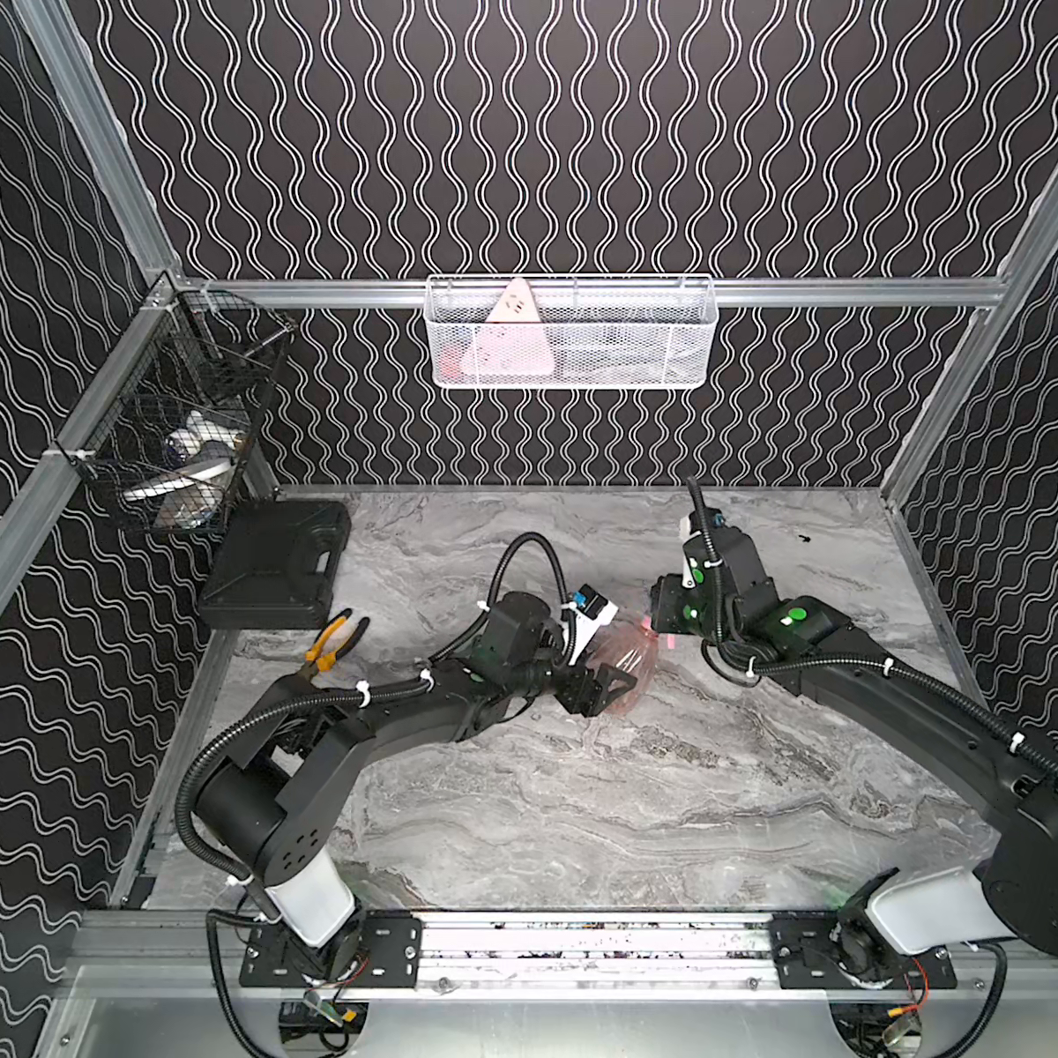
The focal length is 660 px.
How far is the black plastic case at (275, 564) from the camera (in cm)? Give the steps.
Actual size ≈ 19.4 cm
Endpoints: (212, 564), (338, 564)
Apparent size = 338 − 212 = 126 px
Distance from the camera = focal length × actual size ÷ apparent size = 660 × 19.4 ÷ 126 = 101.6 cm
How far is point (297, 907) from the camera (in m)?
0.57
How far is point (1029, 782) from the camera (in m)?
0.44
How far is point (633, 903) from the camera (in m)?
0.80
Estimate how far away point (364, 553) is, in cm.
114.1
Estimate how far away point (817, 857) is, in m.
0.83
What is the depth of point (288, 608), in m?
1.00
